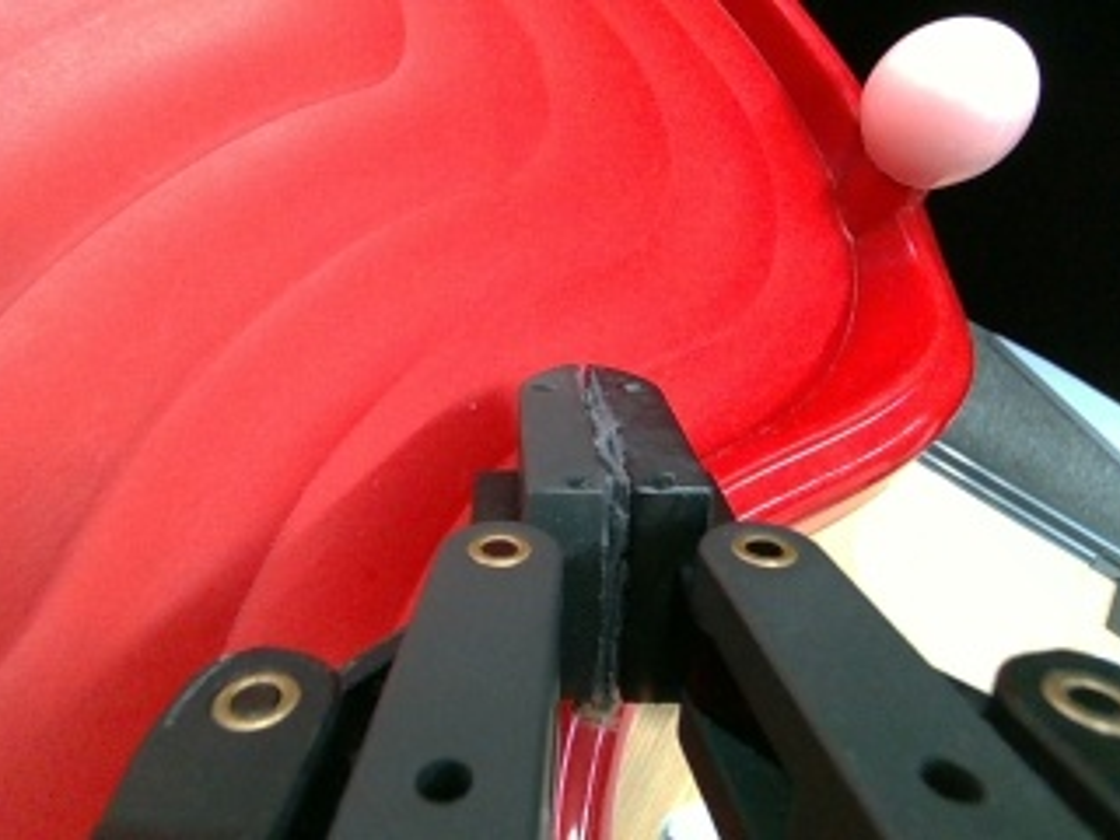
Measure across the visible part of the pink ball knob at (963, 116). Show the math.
Actual size: about 3.0 cm
Edges: (894, 47), (1003, 156)
Size in pixels = sqrt((1003 - 894)^2 + (156 - 47)^2) = 154 px
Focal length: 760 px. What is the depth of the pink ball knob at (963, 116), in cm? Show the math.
Distance = focal length * actual size / size in pixels = 760 * 3.0 / 154 = 14.8 cm
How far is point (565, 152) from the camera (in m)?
0.131
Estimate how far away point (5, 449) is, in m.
0.078
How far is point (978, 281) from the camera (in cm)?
124.4
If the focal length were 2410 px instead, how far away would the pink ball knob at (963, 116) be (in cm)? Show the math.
Distance = focal length * actual size / size in pixels = 2410 * 3.0 / 154 = 46.9 cm
